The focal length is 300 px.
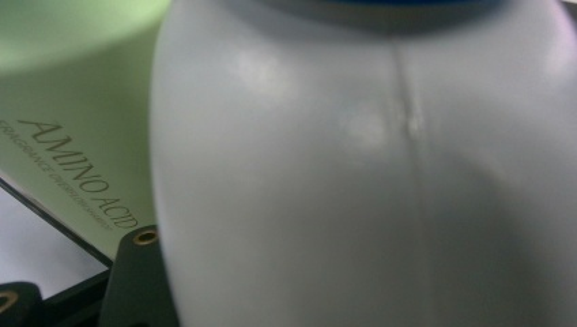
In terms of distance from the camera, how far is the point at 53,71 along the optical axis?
7.0 centimetres

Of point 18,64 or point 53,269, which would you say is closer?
point 18,64

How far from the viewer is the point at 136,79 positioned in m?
0.09

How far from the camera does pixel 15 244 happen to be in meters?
0.23

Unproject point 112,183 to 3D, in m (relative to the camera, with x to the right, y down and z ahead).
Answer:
(-0.057, 0.007, 0.096)

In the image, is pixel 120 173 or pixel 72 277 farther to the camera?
pixel 72 277

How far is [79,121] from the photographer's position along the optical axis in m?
0.08

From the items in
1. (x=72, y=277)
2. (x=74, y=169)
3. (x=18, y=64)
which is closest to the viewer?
(x=18, y=64)

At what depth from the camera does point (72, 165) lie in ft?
0.29

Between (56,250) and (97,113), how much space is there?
8.15 inches

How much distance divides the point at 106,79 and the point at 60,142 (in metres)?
0.02

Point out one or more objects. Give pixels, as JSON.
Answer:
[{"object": "blue-capped white bottle", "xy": [368, 169]}]

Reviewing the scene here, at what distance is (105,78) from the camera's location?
3.09 inches

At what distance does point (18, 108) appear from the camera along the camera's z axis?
7.1 cm

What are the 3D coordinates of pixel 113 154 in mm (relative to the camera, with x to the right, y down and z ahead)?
(-55, -3, 92)

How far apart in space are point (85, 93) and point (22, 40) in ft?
0.05

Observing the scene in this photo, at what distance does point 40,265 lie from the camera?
21.9cm

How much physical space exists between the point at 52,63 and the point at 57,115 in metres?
0.01
